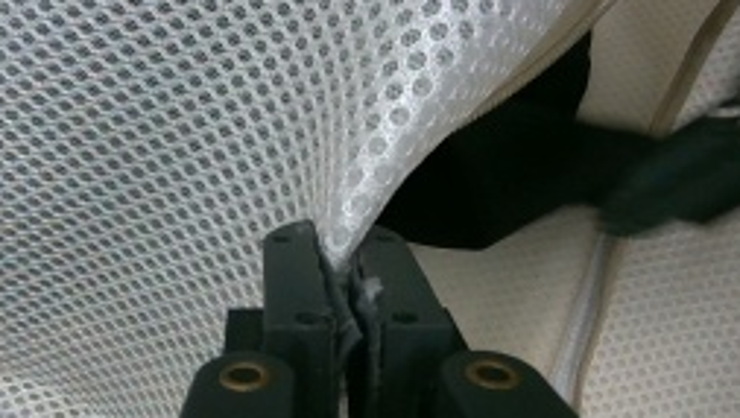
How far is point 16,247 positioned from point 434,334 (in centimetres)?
11.9

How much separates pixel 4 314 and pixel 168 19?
0.300 feet

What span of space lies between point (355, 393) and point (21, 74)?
103 millimetres

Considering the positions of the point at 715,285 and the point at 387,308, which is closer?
the point at 387,308

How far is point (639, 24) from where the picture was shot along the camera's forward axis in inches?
10.05

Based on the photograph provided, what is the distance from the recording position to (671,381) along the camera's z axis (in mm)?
213

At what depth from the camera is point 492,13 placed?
3.82 inches

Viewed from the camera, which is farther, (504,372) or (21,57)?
(21,57)

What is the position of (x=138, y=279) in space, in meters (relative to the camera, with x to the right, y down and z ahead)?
(-0.054, 0.016, 0.142)

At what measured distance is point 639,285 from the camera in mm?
223

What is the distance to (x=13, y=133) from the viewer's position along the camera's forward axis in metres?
0.138

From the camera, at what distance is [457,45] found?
96mm

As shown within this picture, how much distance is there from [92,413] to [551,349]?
14.8 centimetres

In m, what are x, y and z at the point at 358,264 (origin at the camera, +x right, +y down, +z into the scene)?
(-0.002, 0.008, 0.093)

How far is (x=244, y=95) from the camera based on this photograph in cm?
12.3

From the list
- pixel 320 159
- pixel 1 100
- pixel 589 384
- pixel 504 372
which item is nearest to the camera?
pixel 504 372

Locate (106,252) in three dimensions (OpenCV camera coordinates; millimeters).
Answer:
(-63, 10, 143)

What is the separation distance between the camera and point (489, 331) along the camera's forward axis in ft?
0.733

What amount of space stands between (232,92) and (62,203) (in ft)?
0.175

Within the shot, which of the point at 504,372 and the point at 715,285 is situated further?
the point at 715,285

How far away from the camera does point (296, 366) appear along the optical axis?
76mm

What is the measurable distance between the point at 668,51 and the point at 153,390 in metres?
0.218

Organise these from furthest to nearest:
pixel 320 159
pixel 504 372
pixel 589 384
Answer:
1. pixel 589 384
2. pixel 320 159
3. pixel 504 372
